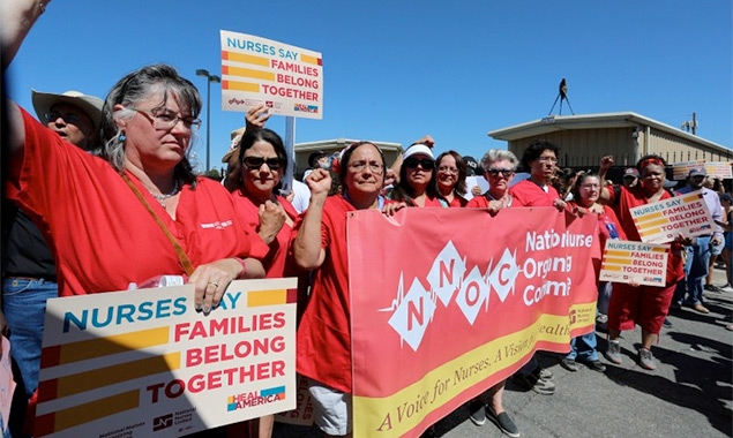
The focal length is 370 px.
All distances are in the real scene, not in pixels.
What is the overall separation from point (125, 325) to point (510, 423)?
2670 mm

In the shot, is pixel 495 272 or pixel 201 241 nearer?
pixel 201 241

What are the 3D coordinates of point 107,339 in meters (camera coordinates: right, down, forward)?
(-0.74, 0.35, 1.06)

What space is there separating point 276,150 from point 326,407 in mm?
1458

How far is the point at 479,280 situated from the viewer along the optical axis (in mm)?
2377

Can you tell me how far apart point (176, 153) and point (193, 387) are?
814 millimetres

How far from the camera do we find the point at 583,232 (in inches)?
127

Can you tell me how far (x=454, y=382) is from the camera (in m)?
2.21

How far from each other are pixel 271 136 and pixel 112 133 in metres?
1.02

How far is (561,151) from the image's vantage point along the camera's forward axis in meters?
14.4

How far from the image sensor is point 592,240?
10.9 ft

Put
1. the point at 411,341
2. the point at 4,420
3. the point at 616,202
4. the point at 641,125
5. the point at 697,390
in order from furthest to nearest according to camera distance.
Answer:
the point at 641,125
the point at 616,202
the point at 697,390
the point at 411,341
the point at 4,420

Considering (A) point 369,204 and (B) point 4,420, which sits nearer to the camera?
(B) point 4,420

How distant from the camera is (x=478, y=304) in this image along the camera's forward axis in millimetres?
2361

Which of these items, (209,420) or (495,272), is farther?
(495,272)

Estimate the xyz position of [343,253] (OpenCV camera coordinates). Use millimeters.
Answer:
(-112, 165, 1787)

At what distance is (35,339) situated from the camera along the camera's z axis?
191cm

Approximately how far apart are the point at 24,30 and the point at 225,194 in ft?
2.65

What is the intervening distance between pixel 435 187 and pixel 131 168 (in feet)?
7.33

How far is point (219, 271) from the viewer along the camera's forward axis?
1.25 meters

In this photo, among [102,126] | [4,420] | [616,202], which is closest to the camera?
[4,420]

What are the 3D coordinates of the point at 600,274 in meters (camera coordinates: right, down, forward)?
(2.23, 0.53, 3.50)

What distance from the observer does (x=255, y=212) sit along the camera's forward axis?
212 centimetres
